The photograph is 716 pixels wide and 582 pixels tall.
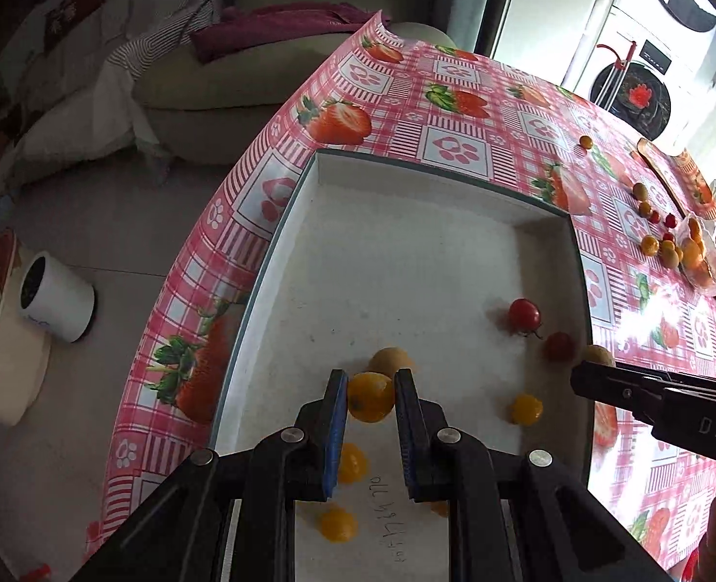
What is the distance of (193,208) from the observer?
0.94 meters

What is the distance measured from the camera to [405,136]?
0.27 m

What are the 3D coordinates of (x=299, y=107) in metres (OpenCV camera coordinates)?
(-0.055, -0.167, 0.232)

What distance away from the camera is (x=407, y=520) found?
0.425 feet

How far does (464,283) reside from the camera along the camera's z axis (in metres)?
0.20

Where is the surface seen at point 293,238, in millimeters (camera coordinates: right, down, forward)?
(-44, -36, 201)

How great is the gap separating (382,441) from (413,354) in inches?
2.16

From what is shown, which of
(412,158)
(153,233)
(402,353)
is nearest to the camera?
(402,353)

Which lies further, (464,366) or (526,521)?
(464,366)

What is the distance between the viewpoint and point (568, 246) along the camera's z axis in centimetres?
18.7

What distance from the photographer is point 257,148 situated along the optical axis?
190 millimetres

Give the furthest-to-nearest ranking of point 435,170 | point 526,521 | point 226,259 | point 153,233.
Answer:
point 153,233 → point 435,170 → point 226,259 → point 526,521

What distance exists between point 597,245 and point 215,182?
1.14m

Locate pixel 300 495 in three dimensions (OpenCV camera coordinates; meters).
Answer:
(-0.016, 0.053, 0.063)

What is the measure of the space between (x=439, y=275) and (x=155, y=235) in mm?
1061

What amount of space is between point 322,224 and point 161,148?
1.08 metres

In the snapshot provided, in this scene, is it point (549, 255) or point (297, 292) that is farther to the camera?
point (549, 255)

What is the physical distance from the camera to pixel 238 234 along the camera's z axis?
0.621 feet

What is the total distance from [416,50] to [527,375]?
0.54m

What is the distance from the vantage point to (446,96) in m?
0.32

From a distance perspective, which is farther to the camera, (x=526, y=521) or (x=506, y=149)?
(x=506, y=149)

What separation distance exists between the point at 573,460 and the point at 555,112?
19.04 inches

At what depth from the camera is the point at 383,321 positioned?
182 millimetres
